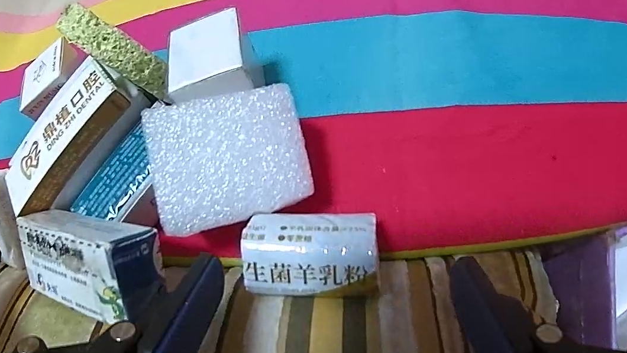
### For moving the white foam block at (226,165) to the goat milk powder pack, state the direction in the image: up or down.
Down.

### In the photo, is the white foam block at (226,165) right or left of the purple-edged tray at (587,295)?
Left.

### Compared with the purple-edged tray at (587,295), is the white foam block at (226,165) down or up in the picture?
Up.

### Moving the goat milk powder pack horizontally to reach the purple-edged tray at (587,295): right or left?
Right.

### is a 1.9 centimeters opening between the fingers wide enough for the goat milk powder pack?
No.

